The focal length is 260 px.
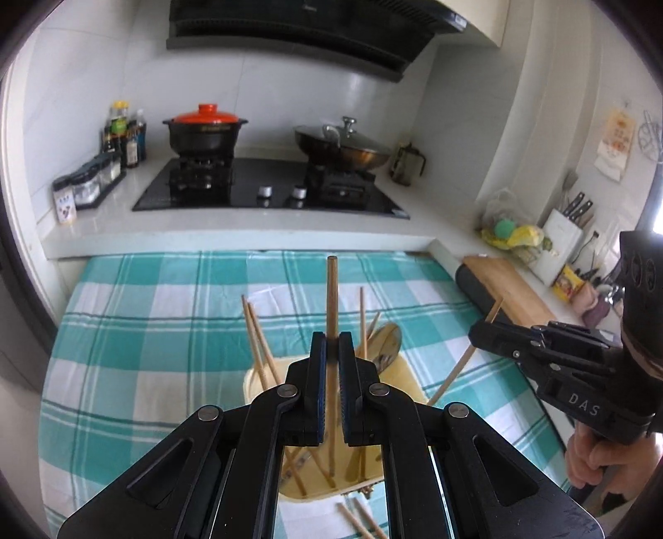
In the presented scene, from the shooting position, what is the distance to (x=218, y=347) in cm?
33.8

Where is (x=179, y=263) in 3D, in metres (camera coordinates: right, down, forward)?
(-0.291, -0.021, 0.437)

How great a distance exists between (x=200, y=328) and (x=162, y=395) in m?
0.126

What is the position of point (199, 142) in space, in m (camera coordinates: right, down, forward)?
(-0.333, -0.338, 0.532)

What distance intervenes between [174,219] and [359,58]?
2.714ft

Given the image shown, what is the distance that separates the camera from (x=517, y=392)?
0.375 m

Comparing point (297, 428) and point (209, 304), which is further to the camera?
point (209, 304)

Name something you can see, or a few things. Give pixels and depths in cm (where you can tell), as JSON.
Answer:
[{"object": "lidded wok", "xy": [344, 144]}, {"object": "upright wooden chopstick", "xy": [331, 289], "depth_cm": 14.3}, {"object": "black hob", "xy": [269, 185]}, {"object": "knife block", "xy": [563, 231]}, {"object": "red-lidded pot", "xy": [204, 133], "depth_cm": 51.6}, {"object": "metal spoon", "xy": [388, 340], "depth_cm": 23.4}]

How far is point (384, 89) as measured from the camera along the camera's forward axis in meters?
0.862

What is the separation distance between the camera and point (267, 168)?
2.633 feet

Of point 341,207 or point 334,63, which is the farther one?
point 334,63

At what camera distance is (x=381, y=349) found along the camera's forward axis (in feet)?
0.761

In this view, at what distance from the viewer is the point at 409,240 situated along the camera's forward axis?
2.124 ft

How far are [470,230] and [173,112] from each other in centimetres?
117.9

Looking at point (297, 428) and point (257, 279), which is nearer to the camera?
point (297, 428)

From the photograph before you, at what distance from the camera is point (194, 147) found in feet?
1.772

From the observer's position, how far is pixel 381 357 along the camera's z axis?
23.3cm

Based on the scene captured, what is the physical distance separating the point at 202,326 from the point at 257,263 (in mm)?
181
